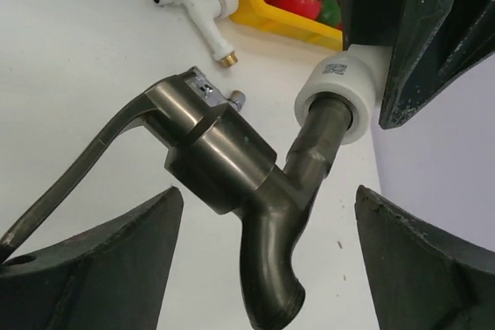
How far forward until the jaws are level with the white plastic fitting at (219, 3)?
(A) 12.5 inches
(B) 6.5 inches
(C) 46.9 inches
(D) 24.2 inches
A
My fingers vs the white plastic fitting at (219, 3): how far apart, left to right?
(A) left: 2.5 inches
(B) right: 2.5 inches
A
